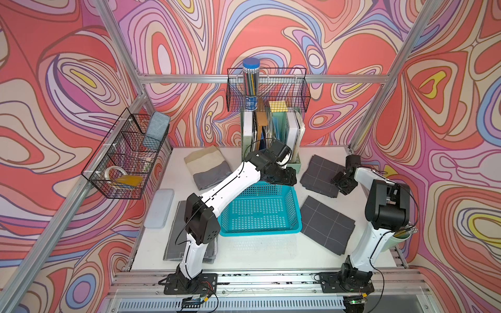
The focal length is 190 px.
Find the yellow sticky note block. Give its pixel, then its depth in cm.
(275, 106), 93.1 cm
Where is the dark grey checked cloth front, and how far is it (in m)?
(330, 229), 0.884 m
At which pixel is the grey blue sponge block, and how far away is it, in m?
(158, 124), 0.822 m
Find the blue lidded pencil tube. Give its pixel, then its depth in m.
(250, 65), 0.733 m
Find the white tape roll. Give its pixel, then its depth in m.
(107, 174), 0.669 m
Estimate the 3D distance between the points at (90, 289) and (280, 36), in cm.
119.0
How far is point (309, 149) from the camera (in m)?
1.24
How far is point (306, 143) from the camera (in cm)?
125.5
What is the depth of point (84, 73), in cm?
63.7
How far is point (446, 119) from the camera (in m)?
0.65
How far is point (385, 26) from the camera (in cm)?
77.0
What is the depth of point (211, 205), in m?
0.49
